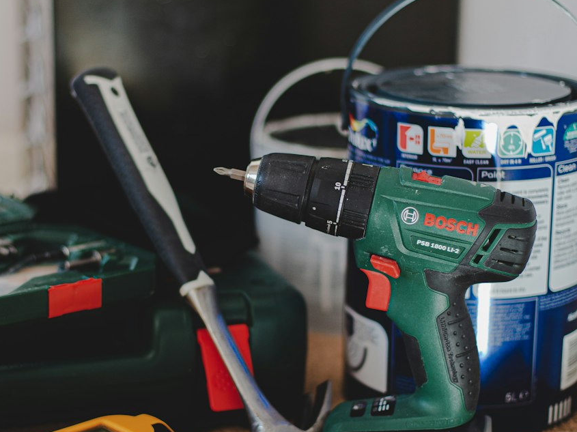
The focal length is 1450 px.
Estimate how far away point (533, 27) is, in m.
1.240
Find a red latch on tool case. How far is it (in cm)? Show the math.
Position in the image: (218, 368)
Opposite edges: (220, 409), (229, 325)
Size in pixels = sqrt((229 - 220)**2 + (409 - 325)**2) = 84 px
Physical size ~ 6.1 cm
Distance from the camera = focal length * physical size / size in pixels = 1450 * 6.1 / 84 = 105.3 cm
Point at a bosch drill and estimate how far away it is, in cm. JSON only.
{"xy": [418, 298], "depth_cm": 94.5}
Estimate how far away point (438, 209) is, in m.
0.917
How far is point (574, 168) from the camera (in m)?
1.007
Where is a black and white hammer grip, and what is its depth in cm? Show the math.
Position in the image: (140, 172)
Opposite edges: (87, 69), (195, 282)
Size in pixels = sqrt((195 - 87)**2 + (282 - 69)**2) = 239 px
Physical size ~ 17.2 cm
Distance from the camera = focal length * physical size / size in pixels = 1450 * 17.2 / 239 = 104.4 cm
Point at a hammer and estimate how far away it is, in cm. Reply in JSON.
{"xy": [193, 284], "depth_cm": 102.9}
